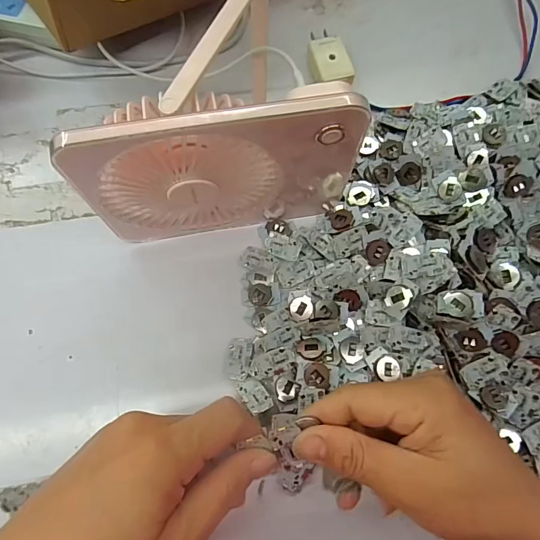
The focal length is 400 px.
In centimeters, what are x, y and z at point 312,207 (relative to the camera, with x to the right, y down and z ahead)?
(3.5, -5.3, 34.0)

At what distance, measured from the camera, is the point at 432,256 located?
0.298 m

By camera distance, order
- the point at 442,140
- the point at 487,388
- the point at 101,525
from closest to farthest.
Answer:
the point at 101,525 → the point at 487,388 → the point at 442,140

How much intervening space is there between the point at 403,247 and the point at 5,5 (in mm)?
413

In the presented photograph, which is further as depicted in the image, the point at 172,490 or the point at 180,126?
the point at 180,126

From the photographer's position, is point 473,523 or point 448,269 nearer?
point 473,523

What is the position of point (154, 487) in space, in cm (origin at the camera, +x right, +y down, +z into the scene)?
(-4.8, 9.1, 17.0)

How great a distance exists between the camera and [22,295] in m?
0.317

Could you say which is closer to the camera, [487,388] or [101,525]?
[101,525]

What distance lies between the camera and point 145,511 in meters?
0.166

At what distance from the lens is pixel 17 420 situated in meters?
0.291

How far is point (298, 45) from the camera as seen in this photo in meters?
0.386

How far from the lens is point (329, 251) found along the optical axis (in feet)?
1.041

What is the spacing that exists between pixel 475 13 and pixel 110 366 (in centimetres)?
47.6

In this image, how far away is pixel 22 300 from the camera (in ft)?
1.036

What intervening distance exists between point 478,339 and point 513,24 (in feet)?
1.059

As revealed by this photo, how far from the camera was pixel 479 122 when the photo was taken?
1.158 feet

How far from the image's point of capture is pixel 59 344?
1.005 ft

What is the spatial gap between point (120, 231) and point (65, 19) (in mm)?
175

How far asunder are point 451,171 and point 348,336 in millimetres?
160

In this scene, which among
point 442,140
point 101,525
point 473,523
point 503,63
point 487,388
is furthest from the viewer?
point 503,63

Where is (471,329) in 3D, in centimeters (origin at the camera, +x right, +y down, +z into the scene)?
(14.5, 4.3, 29.1)

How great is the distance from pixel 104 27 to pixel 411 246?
31.5 centimetres
